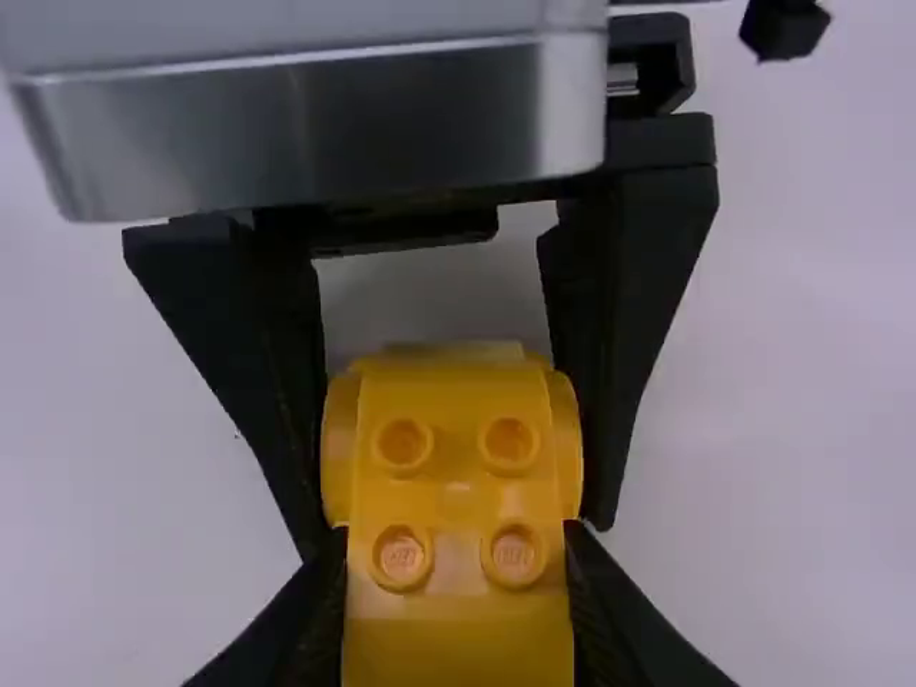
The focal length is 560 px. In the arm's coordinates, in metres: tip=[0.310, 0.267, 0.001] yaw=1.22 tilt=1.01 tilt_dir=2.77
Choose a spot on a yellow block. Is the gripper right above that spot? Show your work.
Yellow block: pixel (452, 444)
Spot straight below the gripper: (463, 556)
Gap right in the image ≈ -0.003 m
Gap up in the image ≈ 0.013 m
Image right, in the arm's axes = (cos(yaw), sin(yaw)) = (cos(1.22), sin(1.22)) = (0.344, 0.939)
Image up, in the arm's axes = (-sin(yaw), cos(yaw)) = (-0.939, 0.344)
Move = gap right · image right + gap up · image up = -0.003 · (0.344, 0.939) + 0.013 · (-0.939, 0.344) = (-0.013, 0.002) m
New position = tip + move = (0.310, 0.267) + (-0.013, 0.002) = (0.297, 0.269) m
Distance to move = √((-0.013)² + 0.002²) = 0.013 m
Lined up (within 0.02 m)? 0.013 < 0.02, so yes
